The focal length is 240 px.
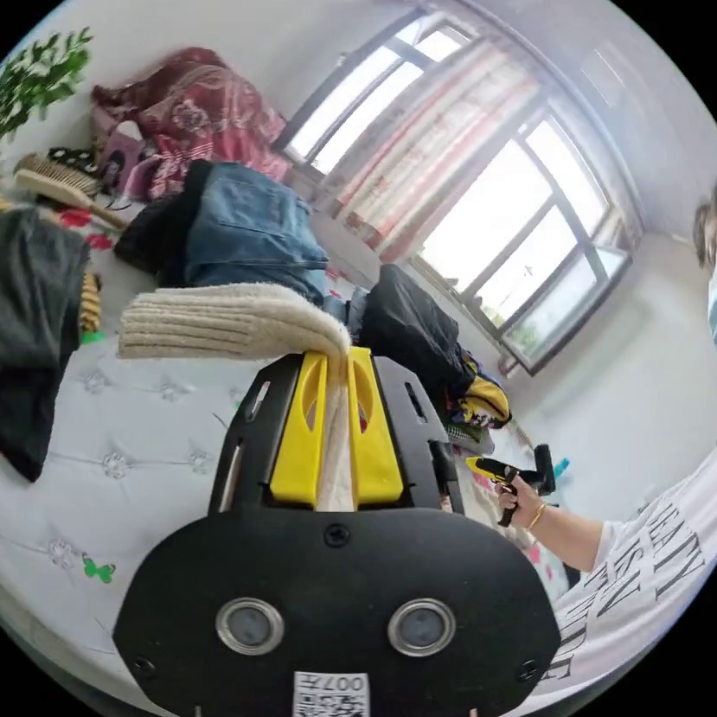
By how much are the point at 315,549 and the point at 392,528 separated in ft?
0.062

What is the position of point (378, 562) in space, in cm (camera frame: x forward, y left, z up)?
(4.4, -0.5, -4.6)

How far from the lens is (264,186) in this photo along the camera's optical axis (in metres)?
0.537

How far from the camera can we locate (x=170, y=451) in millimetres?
275

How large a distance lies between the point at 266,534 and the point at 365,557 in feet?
0.077

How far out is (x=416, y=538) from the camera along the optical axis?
0.049 metres

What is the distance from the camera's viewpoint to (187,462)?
0.929 ft

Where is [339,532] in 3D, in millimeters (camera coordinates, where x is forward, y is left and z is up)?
(51, 4, -42)

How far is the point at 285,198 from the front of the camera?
58.4 centimetres

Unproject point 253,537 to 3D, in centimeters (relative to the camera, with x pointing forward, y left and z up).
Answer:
(4.5, 2.4, -4.3)

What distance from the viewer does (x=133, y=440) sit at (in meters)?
0.241

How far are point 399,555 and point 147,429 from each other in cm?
39.3

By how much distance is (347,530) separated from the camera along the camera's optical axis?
0.050 meters

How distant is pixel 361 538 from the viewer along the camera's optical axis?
4.8 cm

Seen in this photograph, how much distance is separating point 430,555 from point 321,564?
0.98 inches

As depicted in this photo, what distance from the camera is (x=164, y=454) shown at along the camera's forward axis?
26.6cm
